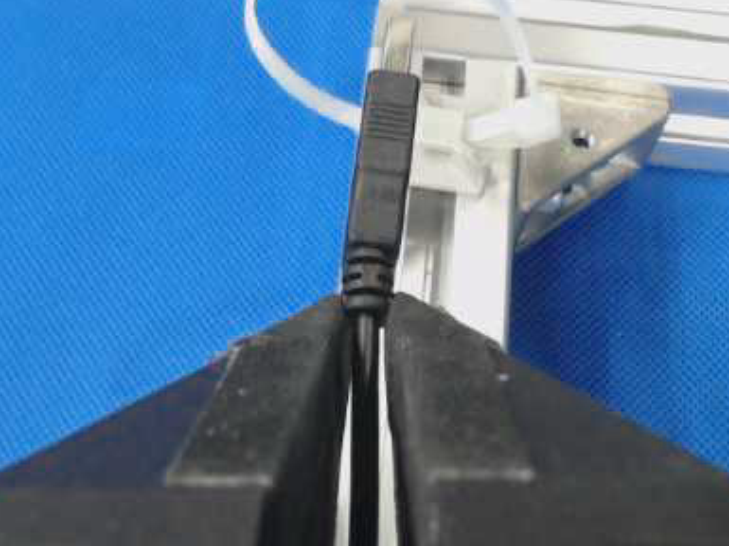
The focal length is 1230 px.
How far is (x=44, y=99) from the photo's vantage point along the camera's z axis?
9.86 inches

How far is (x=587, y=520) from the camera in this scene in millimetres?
87

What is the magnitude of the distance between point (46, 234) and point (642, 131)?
0.11 meters

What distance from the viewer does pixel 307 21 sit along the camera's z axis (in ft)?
0.86

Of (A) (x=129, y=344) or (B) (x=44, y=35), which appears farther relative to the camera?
(B) (x=44, y=35)

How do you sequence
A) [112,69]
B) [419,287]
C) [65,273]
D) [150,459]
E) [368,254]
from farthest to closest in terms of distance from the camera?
[112,69], [65,273], [419,287], [368,254], [150,459]

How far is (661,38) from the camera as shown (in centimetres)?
22.8

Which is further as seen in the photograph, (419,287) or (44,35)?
(44,35)

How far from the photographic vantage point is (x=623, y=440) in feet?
0.33

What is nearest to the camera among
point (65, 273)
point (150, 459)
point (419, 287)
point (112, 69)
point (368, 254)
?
point (150, 459)

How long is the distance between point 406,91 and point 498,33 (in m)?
0.07

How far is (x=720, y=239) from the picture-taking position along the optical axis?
0.24m

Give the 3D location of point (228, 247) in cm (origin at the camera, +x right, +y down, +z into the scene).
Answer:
(-2.6, -0.5, 23.6)

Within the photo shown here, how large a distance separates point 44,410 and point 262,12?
0.10m

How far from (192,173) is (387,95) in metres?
0.10

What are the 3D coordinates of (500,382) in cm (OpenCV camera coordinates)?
(1.3, 1.0, 11.8)

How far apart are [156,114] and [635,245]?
99mm

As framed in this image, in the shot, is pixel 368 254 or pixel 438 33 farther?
pixel 438 33

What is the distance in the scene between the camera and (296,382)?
0.398ft

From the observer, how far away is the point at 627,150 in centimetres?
22.8

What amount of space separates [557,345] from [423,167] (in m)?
0.04

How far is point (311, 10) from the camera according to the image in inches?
10.37

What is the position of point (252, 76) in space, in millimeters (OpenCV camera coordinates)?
(-23, -41, 255)
